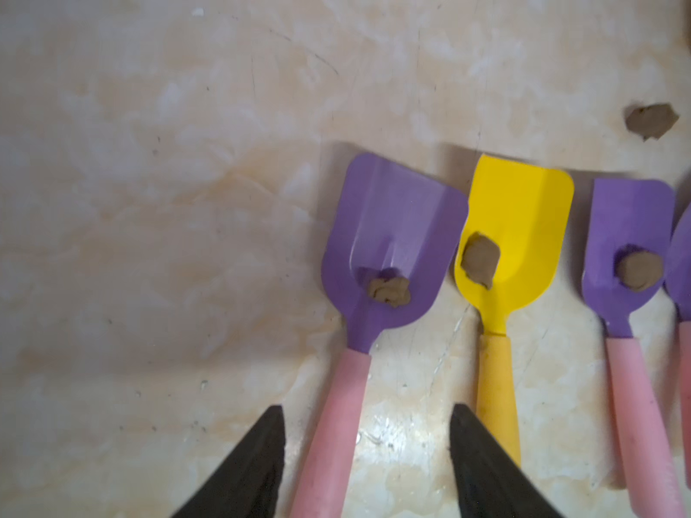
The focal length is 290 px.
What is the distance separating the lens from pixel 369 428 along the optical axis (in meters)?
0.173

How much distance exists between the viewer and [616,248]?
192 millimetres

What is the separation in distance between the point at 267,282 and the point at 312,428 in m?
0.082

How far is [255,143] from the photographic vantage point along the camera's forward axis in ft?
0.581

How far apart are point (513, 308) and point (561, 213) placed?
0.206 feet

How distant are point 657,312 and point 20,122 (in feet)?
1.364

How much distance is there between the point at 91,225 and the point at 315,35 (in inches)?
6.54

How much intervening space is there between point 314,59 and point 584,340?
25.3 cm

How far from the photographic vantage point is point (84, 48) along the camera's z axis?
171 mm

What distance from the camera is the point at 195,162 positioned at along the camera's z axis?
17.3cm

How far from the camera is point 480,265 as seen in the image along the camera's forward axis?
0.568ft

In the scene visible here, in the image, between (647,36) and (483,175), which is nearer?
(483,175)

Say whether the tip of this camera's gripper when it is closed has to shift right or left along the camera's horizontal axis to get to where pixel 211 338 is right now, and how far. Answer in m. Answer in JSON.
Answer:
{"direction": "left", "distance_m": 0.080}

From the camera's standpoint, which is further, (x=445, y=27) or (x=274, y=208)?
(x=445, y=27)

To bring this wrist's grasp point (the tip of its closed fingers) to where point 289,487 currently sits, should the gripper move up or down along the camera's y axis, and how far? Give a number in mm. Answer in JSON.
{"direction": "down", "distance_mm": 70}

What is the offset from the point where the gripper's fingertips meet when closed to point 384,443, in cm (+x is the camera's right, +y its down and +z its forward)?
(1.7, 5.4, 7.8)

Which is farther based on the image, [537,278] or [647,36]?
[647,36]

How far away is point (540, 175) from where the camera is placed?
0.175 metres

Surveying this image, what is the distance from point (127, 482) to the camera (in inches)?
6.24

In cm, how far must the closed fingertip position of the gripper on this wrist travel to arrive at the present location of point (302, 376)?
8.3

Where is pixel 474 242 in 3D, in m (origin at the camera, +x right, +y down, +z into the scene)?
(0.080, -0.010, 0.175)

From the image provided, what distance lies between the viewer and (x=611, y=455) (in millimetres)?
187

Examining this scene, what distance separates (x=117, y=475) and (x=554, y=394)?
0.846 feet

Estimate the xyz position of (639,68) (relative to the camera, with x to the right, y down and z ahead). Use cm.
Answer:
(23.5, -14.2, 21.4)

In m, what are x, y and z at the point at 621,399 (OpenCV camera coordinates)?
(0.179, 0.085, 0.177)
